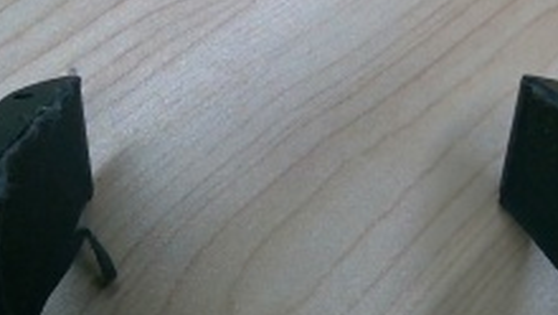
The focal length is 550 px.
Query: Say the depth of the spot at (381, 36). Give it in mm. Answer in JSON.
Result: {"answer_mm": 115}
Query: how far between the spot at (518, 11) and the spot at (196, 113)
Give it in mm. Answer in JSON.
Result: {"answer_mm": 72}
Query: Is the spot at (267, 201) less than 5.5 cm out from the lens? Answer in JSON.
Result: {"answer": false}
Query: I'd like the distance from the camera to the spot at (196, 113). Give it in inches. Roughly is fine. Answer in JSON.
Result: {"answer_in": 4}
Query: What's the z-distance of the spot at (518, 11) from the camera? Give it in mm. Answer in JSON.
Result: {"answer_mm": 119}
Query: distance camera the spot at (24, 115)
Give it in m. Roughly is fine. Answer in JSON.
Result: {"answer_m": 0.07}
